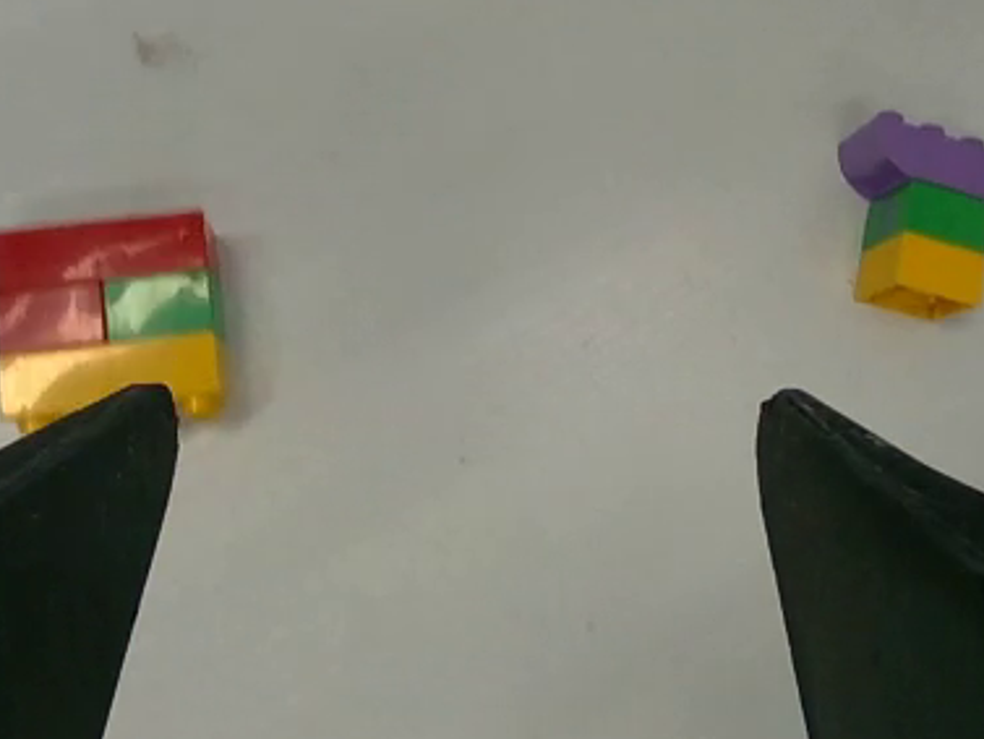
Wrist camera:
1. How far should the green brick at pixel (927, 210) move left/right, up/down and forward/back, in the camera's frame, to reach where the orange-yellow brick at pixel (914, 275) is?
7 millimeters left; 22 millimeters down; 6 millimeters back
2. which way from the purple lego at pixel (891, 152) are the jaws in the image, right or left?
left
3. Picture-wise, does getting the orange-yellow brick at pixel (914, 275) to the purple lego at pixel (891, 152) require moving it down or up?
up
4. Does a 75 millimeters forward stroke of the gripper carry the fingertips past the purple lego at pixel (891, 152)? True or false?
false
